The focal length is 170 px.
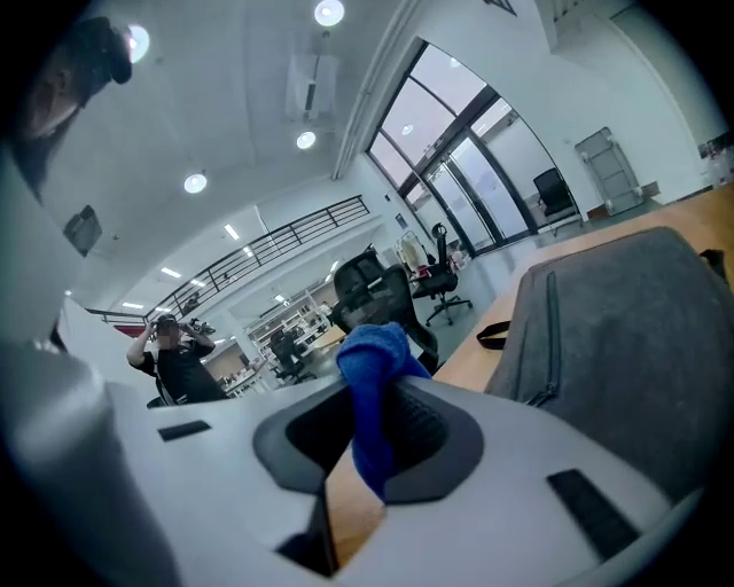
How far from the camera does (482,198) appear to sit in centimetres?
306.3

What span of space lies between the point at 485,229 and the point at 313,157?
18.600ft

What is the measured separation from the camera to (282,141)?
3777 mm

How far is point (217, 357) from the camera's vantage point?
4.51 metres

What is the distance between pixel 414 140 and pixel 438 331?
4.37m

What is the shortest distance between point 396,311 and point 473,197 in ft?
12.19

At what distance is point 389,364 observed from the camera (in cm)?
9.4

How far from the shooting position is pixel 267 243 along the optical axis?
4.58 meters

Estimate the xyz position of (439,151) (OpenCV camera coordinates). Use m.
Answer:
(1.595, -3.047, 3.122)

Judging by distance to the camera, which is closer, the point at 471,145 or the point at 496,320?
the point at 496,320

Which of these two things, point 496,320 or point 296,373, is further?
point 296,373

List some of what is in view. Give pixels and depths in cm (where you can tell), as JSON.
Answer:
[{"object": "cloth", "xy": [373, 385], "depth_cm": 8.7}, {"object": "backpack", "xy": [619, 343]}]

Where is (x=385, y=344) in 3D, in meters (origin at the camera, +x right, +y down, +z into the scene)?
(0.010, 0.032, 0.097)

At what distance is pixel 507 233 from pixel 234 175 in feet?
24.05

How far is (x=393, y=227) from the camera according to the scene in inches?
206.30

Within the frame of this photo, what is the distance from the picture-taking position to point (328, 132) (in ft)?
13.17

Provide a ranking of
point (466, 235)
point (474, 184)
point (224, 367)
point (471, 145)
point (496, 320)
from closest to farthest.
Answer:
point (496, 320) < point (471, 145) < point (474, 184) < point (466, 235) < point (224, 367)

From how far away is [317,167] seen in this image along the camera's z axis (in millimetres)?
5068
